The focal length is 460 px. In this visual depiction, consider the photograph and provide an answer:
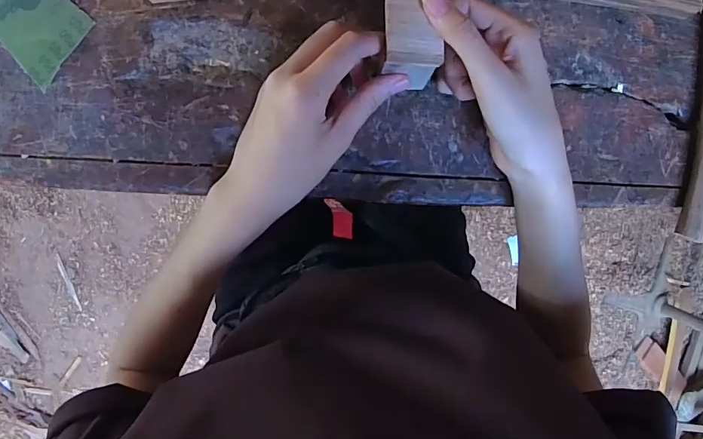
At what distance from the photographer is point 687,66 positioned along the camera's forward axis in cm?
33.6

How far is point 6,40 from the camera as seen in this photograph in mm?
274

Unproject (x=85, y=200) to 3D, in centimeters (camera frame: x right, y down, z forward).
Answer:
(-73.9, -3.9, 114.2)

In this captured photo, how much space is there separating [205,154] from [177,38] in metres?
0.09

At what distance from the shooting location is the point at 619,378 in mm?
1405

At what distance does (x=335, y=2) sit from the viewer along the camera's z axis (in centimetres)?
30.2

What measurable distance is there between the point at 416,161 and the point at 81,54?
26.2cm

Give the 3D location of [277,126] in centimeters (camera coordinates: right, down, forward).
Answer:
(-4.1, -5.2, 25.4)

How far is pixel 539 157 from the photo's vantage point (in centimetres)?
25.6

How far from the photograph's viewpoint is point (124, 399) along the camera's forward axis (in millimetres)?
298

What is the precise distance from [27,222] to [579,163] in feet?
4.52

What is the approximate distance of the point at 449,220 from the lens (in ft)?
1.89

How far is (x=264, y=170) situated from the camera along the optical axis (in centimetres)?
26.6

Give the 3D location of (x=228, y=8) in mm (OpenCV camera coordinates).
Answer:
(-85, -149, 295)

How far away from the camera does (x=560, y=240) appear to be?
297mm
